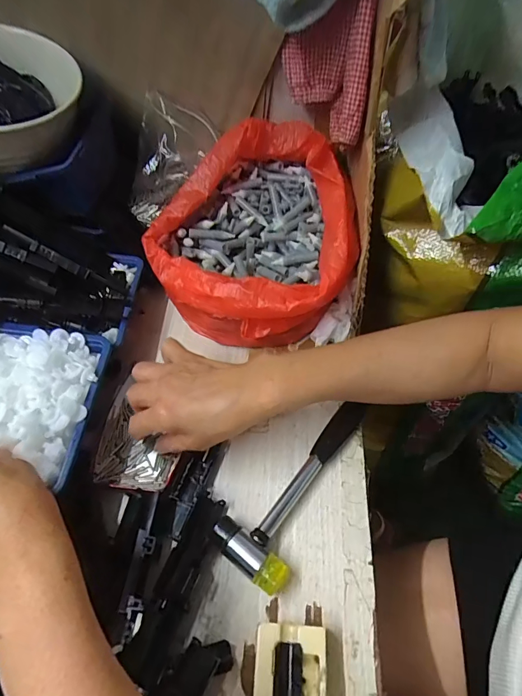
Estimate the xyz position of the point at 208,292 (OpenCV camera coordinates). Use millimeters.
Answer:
(-48, -51, 367)

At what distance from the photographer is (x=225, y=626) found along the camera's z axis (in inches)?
11.33

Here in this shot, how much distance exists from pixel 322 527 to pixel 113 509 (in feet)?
0.560

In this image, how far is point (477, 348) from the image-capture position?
0.996ft

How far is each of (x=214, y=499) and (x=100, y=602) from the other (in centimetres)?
10.7

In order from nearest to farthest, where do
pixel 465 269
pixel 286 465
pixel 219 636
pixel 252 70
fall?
pixel 219 636, pixel 286 465, pixel 465 269, pixel 252 70

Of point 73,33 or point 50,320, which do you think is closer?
point 50,320

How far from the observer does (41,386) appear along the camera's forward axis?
31.6 centimetres

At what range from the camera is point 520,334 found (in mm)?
292

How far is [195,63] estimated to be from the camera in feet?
1.430

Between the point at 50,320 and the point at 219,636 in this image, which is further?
the point at 50,320

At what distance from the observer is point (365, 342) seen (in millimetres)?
322

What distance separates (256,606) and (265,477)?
95mm

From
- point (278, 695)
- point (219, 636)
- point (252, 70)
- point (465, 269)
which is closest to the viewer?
point (278, 695)

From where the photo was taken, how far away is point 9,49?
41.8 centimetres

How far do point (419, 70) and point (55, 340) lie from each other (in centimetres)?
41.8

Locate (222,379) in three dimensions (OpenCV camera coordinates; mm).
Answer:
(-29, 24, 303)

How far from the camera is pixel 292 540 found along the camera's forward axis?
0.318 metres

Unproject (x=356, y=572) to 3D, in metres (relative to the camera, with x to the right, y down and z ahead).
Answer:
(0.072, 0.169, 0.304)

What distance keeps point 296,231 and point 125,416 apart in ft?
0.859

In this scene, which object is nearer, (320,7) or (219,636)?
(219,636)

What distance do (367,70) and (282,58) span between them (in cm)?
9.9

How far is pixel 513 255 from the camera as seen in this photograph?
36.2cm
